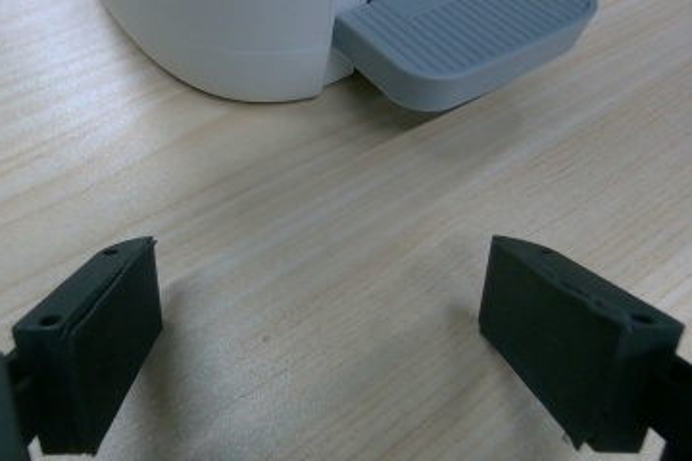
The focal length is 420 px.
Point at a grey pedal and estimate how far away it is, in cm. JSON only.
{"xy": [439, 50], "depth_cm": 10.9}
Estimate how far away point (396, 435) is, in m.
0.09
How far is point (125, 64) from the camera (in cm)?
15.3
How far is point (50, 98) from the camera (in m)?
0.14
